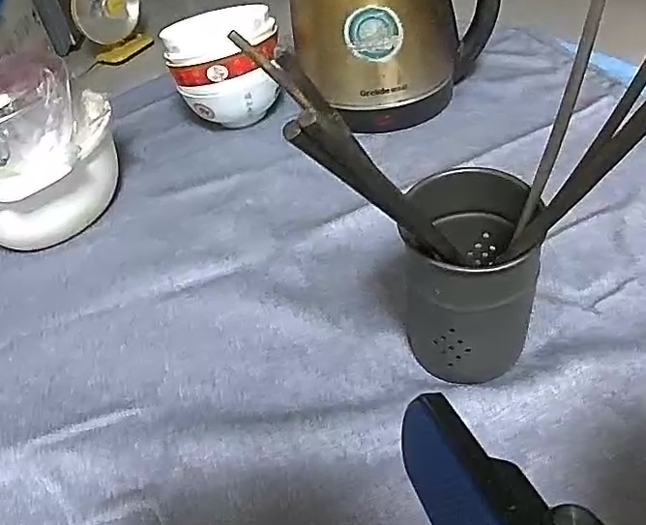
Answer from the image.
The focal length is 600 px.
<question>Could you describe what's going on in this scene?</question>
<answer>A cloth-covered surface holds a metal holder with several long, thin utensils sticking out of it. Behind it are a kettle and some stacked bowls, with a rounded container at the left edge. Part of a gripper reaches in from the bottom.</answer>
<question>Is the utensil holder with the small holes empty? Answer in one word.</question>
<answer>No</answer>
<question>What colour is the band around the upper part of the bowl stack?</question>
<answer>The band is mostly red.</answer>
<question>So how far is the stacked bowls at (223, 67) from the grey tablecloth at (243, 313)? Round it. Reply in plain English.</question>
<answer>It comes to 25 cm.</answer>
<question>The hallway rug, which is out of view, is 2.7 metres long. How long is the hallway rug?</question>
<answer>The hallway rug is 2.7 metres long.</answer>
